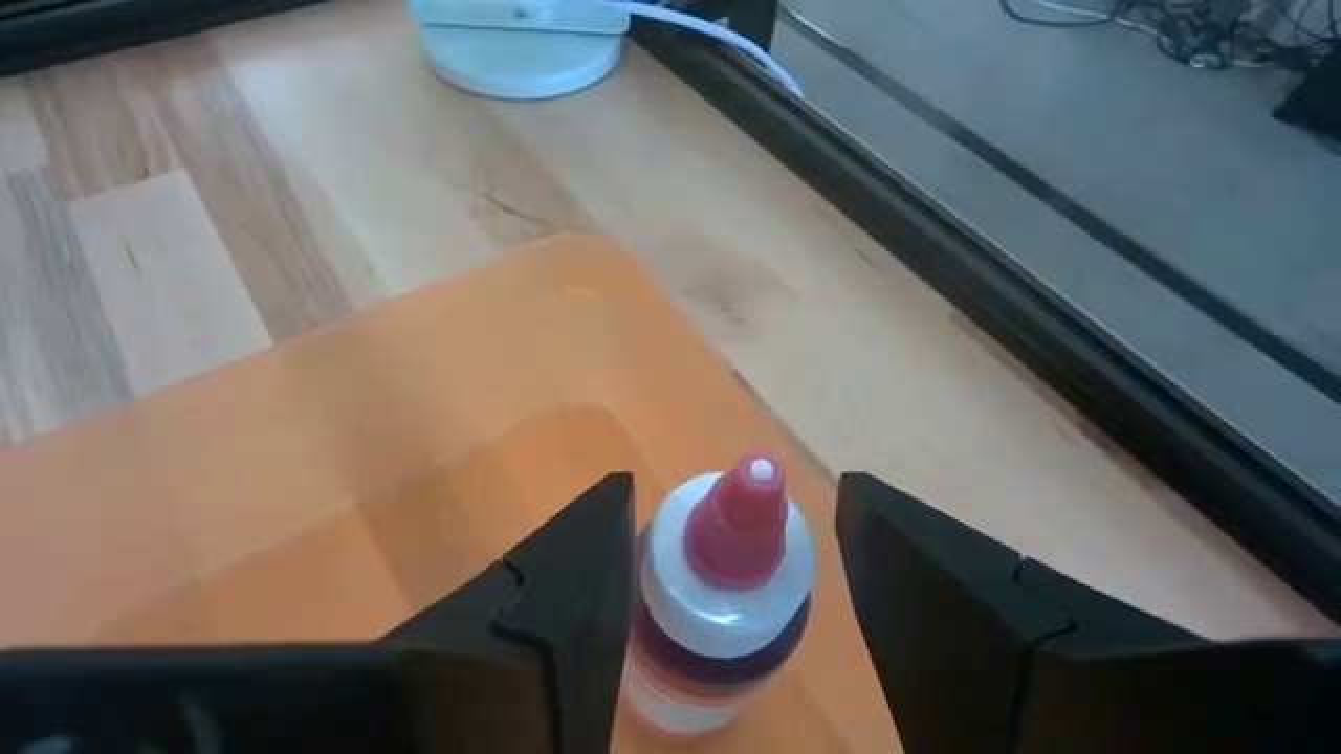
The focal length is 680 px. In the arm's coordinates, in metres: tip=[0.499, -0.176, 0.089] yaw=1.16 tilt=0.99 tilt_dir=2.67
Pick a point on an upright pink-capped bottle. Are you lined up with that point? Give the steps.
Upright pink-capped bottle: pixel (721, 583)
Going straight down, the gripper lands at: (737, 495)
Gap right in the picture: about -0.003 m
Gap up in the picture: about -0.013 m
Picture right, in the arm's axes = (cos(yaw), sin(yaw)) = (cos(1.16), sin(1.16)) = (0.399, 0.917)
Picture up, in the arm's axes = (-sin(yaw), cos(yaw)) = (-0.917, 0.399)
Move = gap right * picture right + gap up * picture up = -0.003 * (0.399, 0.917) + (-0.013) * (-0.917, 0.399) = (0.011, -0.008) m
Goal = tip + move = (0.499, -0.176) + (0.011, -0.008) = (0.510, -0.184) m
Length of the move = sqrt(0.011^2 + (-0.008)^2) = 0.014 m
Lined up (within 0.02 m)? 0.014 < 0.02, so yes
